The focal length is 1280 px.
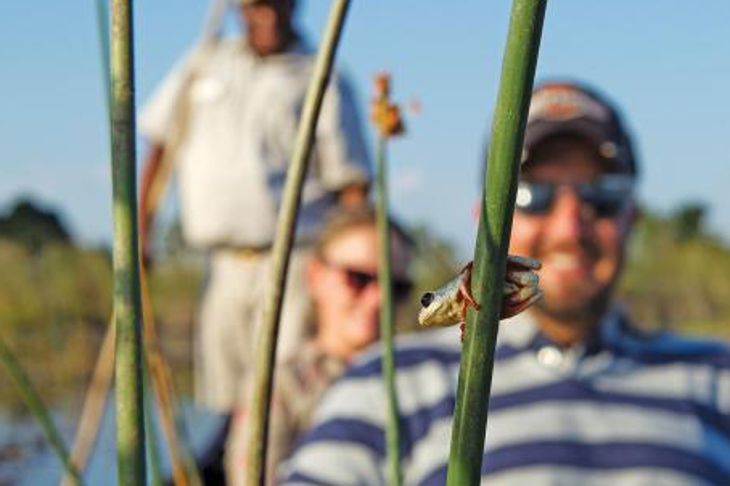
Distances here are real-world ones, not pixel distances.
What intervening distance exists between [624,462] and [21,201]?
3429 mm

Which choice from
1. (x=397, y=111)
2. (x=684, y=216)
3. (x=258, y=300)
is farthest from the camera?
(x=684, y=216)

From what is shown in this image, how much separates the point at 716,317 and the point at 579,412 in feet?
29.1

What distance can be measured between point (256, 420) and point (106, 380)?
110cm

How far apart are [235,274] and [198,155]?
290 mm

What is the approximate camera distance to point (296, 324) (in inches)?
103

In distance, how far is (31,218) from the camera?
305 centimetres

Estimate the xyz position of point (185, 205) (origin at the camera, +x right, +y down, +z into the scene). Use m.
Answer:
(-0.41, -0.09, 2.93)

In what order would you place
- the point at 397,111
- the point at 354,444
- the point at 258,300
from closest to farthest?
the point at 397,111
the point at 354,444
the point at 258,300

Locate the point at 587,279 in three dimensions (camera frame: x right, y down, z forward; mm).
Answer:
(234, 38, 1335)

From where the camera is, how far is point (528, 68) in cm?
23

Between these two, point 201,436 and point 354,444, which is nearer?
point 354,444

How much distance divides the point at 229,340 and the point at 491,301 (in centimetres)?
262

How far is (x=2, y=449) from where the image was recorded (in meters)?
4.56

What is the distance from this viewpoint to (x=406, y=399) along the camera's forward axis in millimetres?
1236

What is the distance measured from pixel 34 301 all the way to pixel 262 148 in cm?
661

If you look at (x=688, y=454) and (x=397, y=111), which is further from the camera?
(x=688, y=454)

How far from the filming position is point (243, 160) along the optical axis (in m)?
2.79

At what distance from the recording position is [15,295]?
28.8 feet

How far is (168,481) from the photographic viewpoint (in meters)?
2.06

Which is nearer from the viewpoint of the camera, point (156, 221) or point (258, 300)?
point (156, 221)

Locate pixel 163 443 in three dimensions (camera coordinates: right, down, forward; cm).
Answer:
(-52, 51, 329)

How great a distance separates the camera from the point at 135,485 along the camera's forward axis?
31 cm
